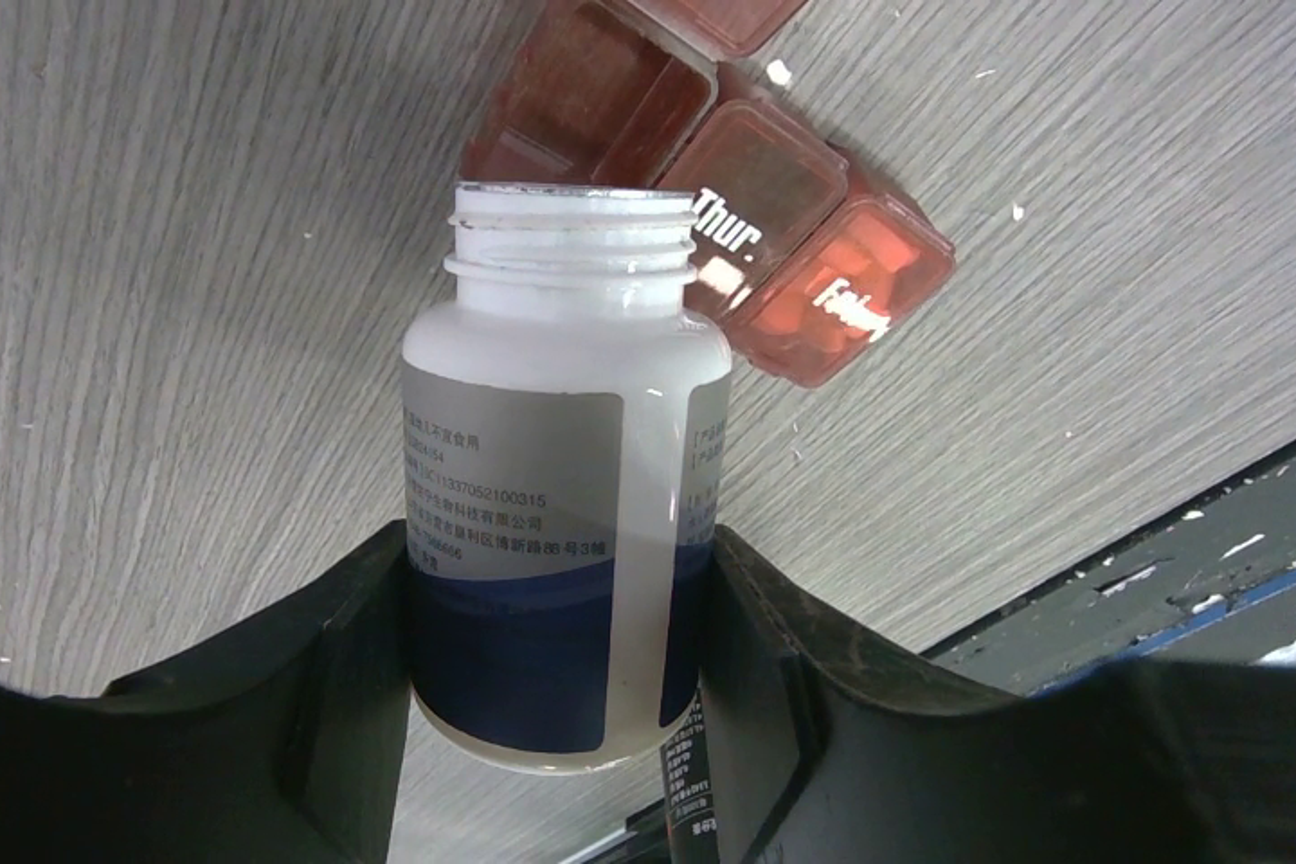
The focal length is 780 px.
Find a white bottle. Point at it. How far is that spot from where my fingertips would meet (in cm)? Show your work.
Where the fingertips would meet: at (550, 530), depth ≈ 14.9 cm
White bottle: at (564, 368), depth ≈ 9.8 cm
Forward = object depth - fingertip depth = 9.8 - 14.9 = -5.1 cm
Right of the fingertips ≈ 0.3 cm
Down from the fingertips ≈ -2.7 cm
Straight-line distance = √(forward² + right² + down²) = √((-5.1)² + 0.3² + (-2.7)²) = 5.8 cm
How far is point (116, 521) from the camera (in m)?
0.22
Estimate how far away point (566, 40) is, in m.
0.12
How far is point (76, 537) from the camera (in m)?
0.23
